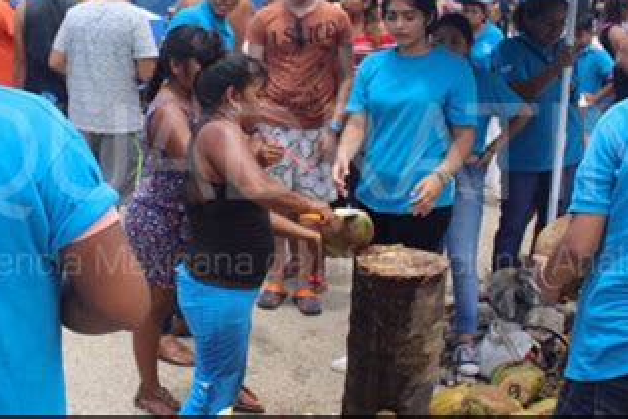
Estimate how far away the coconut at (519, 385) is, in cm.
336.9
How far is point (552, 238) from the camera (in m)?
3.224
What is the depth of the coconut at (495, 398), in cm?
311.5
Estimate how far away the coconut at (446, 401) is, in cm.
318.9
